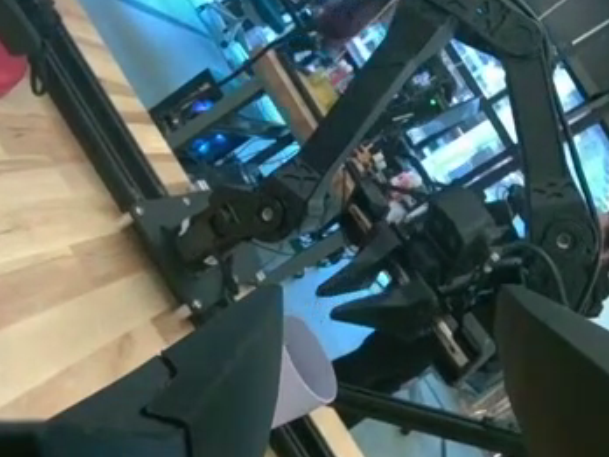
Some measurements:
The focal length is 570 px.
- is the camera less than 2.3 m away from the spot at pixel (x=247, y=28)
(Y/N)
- N
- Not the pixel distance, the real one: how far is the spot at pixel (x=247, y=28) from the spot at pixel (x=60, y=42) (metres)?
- 3.919 m
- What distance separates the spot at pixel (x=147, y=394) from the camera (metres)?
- 0.065 m
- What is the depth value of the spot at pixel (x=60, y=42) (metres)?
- 0.631 m
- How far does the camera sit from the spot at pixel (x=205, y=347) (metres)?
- 0.078 m
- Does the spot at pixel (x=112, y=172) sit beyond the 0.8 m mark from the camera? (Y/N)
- N
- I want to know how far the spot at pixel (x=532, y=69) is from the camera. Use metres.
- 0.491 m
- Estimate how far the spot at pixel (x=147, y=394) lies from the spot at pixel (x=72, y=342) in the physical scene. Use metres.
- 0.408 m
